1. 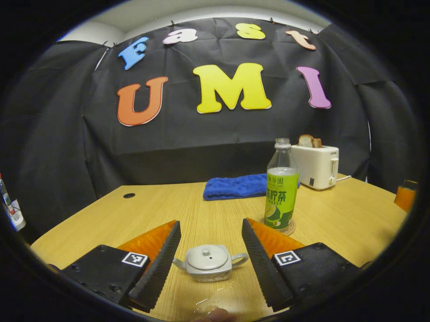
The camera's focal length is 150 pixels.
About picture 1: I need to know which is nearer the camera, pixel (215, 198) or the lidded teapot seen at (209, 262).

the lidded teapot seen at (209, 262)

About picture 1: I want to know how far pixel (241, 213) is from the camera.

~34.1 cm

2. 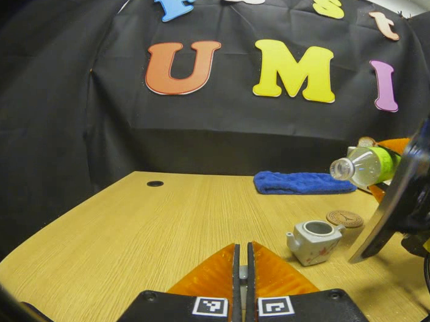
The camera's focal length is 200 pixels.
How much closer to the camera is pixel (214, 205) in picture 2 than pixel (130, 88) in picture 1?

13.5 cm

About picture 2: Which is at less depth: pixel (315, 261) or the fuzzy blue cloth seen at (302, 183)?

pixel (315, 261)

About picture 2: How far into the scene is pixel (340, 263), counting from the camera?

~19.8 cm

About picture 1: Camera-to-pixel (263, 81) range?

~52.6 cm

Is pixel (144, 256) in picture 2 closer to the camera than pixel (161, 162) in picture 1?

yes

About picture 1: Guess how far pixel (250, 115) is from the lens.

~55.3 cm

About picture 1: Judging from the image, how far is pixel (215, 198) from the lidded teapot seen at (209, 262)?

~30.5 cm

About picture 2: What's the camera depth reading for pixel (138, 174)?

~67.5 cm

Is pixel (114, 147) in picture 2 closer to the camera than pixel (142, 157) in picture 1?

no

